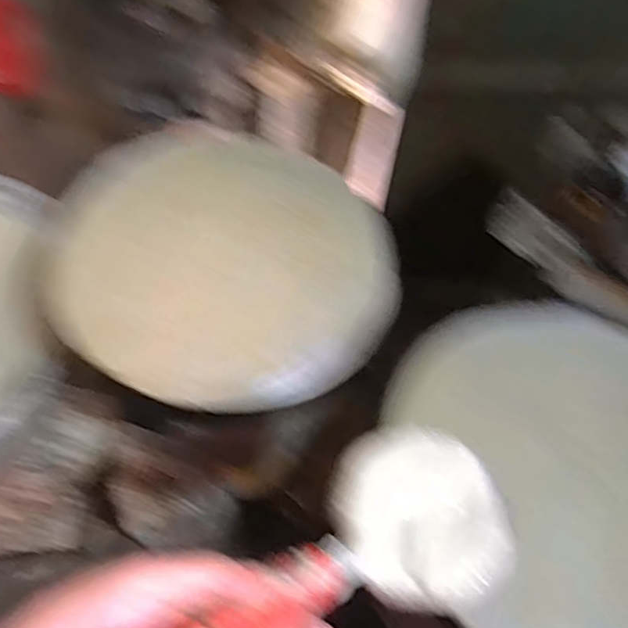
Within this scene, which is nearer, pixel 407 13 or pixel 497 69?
pixel 497 69

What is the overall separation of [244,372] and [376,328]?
16.2 centimetres

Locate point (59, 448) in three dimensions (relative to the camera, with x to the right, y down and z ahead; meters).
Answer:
(-0.398, 0.210, 0.888)

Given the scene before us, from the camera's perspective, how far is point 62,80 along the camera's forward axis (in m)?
2.098

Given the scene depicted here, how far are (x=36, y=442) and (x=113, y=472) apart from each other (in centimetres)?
17.6

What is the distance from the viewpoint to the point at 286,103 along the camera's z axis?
1.763 m

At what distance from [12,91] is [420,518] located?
215.4cm

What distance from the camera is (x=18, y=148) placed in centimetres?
210.5

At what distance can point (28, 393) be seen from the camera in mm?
845

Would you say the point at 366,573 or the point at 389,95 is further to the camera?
the point at 389,95

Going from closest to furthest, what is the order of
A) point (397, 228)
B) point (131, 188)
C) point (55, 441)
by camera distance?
point (131, 188), point (55, 441), point (397, 228)

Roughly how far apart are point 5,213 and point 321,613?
41.97 inches

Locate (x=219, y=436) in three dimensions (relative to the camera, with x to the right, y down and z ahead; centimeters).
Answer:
(-12.5, 16.1, 75.3)

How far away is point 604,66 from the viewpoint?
1.176 metres

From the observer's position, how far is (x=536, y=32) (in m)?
1.233

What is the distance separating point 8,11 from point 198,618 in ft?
7.054

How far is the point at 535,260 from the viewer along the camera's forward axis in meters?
0.804

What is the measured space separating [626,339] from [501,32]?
34.86 inches

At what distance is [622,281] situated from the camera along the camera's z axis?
0.791 m

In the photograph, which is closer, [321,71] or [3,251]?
[3,251]

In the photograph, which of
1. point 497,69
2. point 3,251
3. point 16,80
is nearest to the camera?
point 3,251

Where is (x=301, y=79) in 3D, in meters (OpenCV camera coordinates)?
(-0.039, -0.731, 1.778)

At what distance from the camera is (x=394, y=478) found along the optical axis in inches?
14.65
